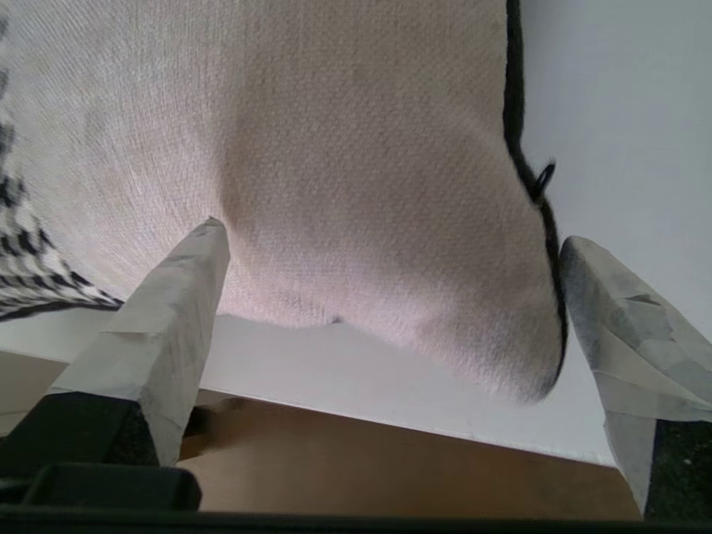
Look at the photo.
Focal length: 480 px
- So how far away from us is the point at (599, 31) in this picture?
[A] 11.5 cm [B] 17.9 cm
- B
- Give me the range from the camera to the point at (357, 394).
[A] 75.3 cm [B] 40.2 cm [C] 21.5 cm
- C
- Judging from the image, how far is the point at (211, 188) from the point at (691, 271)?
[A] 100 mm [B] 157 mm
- B
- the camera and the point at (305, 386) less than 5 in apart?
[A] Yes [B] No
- B
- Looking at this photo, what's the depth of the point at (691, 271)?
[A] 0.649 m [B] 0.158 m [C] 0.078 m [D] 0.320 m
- B
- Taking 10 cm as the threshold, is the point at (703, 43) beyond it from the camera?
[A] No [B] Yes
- B
